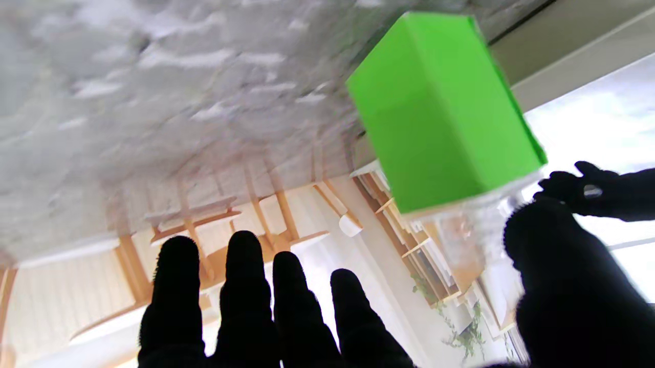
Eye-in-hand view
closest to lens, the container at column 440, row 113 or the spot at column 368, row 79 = container at column 440, row 113
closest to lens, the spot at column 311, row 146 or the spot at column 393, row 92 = spot at column 393, row 92
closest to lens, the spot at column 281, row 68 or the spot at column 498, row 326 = spot at column 281, row 68
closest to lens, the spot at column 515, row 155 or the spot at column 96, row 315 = spot at column 515, row 155
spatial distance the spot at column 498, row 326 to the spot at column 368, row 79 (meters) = 0.76
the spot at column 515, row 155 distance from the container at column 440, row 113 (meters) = 0.04
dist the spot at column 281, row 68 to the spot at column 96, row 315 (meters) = 0.44
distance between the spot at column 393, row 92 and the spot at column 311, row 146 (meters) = 0.19
